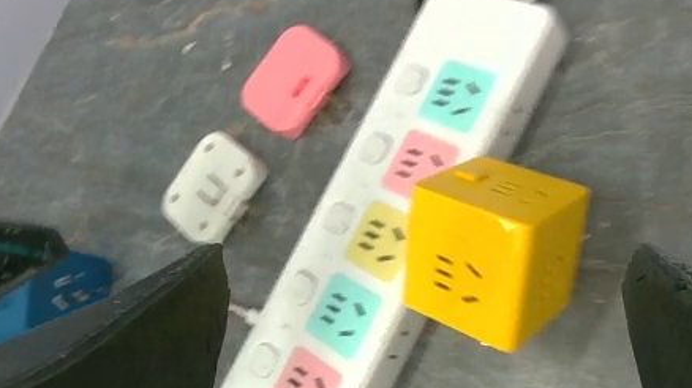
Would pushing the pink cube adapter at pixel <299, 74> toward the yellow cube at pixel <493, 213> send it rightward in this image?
yes

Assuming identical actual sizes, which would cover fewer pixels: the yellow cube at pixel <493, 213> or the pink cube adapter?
the pink cube adapter

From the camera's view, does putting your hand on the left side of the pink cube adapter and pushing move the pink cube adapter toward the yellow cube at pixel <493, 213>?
yes

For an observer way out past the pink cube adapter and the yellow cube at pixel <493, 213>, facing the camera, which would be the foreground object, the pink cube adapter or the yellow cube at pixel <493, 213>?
the pink cube adapter

